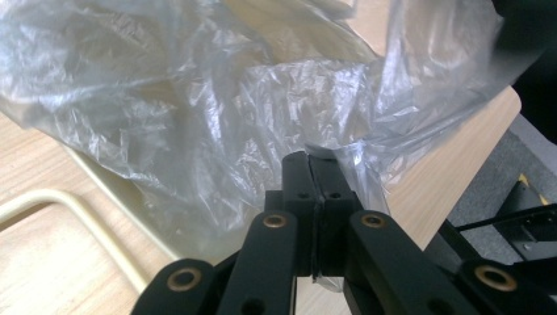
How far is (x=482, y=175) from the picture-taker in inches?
51.90

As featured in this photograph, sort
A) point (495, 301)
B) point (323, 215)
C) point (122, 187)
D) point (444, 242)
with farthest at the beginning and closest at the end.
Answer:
point (444, 242)
point (122, 187)
point (323, 215)
point (495, 301)

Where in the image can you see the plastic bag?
[199, 110]

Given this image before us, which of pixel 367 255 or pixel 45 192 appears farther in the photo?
pixel 45 192

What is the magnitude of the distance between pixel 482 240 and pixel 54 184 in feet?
5.03

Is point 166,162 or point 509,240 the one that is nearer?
point 166,162

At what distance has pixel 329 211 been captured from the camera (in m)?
0.08

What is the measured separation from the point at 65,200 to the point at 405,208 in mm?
330

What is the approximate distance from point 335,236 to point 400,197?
27.4 cm

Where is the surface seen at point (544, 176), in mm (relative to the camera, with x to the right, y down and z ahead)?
(1348, 95, 1436)

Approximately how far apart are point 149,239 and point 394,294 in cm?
23.1

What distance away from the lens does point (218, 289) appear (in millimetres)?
58

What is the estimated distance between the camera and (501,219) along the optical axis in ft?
4.13

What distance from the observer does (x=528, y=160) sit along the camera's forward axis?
1437mm

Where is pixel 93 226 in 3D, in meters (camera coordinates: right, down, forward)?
(-0.149, 0.055, 0.228)

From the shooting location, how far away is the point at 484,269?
2.23 inches

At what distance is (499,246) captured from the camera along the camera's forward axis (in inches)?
50.18

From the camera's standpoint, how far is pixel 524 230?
1.25 metres
